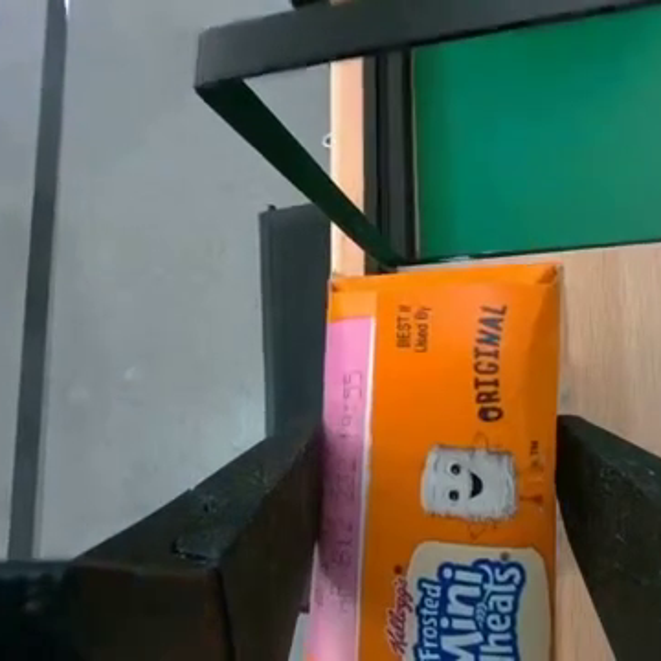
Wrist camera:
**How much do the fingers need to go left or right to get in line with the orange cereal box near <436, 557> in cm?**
Left: 0.3 cm.

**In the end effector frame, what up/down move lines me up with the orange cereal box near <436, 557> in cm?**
Down: 0.5 cm.

